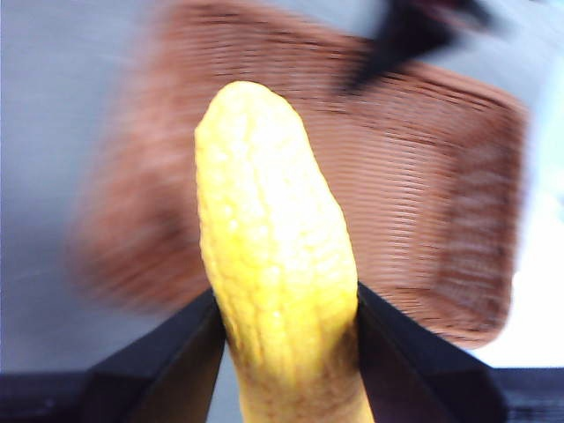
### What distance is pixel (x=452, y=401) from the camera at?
95 mm.

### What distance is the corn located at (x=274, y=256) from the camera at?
125 mm.

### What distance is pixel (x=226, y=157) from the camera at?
121 mm.

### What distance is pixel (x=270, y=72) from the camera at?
321 mm.

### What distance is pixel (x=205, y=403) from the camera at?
146 mm.

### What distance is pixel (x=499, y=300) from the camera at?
315 mm.

